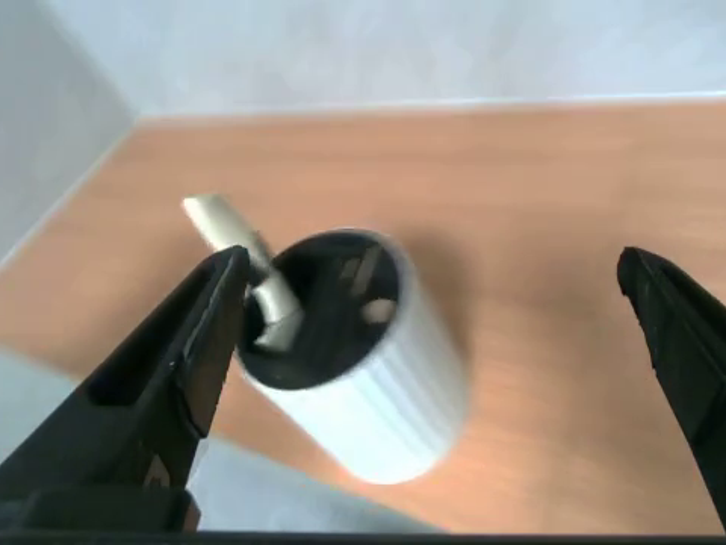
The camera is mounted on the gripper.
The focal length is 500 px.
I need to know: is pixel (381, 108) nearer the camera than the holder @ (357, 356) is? no
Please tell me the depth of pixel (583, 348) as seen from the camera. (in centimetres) 50.2 centimetres.
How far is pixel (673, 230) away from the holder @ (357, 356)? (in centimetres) Looks like 43.3 centimetres.
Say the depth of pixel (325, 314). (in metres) Around 0.389 metres.
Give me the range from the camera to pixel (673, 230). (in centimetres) Around 55.3 centimetres.
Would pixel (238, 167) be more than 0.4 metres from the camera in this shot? yes
